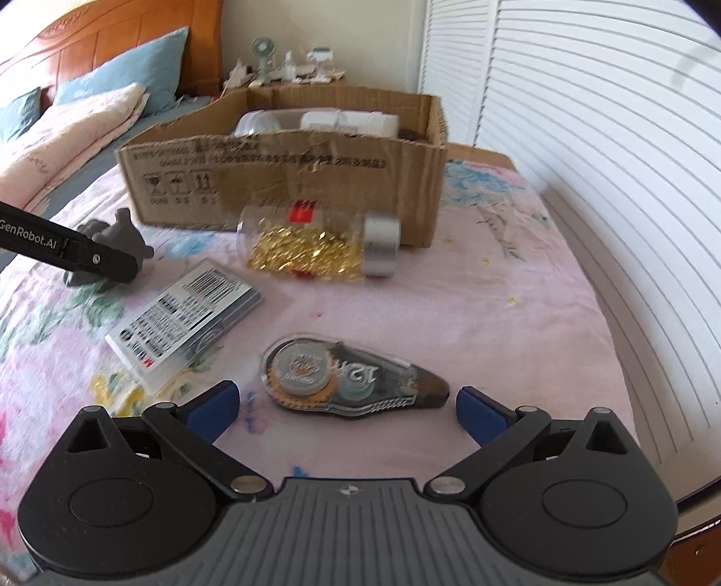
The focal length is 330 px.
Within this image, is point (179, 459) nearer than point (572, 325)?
Yes

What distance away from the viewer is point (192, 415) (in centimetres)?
8.8

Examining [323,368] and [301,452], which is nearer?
[301,452]

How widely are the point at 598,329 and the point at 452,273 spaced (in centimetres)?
11.0

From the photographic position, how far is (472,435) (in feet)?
0.369

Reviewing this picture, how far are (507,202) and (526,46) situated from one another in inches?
16.47

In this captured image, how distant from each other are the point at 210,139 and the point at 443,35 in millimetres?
1151

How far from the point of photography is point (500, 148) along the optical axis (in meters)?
0.610

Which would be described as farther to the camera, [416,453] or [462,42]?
[462,42]

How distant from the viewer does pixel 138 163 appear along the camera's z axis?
205mm

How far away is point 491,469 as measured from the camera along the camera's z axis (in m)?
0.060

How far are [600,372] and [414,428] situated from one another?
0.124m

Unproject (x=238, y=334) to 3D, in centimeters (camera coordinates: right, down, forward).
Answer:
(-6.6, 2.2, 17.4)

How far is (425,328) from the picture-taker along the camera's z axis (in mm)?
185

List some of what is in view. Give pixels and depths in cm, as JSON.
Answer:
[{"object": "tape roller", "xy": [351, 379], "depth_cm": 14.7}]

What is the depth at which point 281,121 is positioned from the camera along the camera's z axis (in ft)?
0.925

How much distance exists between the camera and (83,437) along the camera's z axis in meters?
0.057

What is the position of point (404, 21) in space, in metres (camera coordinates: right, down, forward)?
(0.199, -1.174, 1.101)
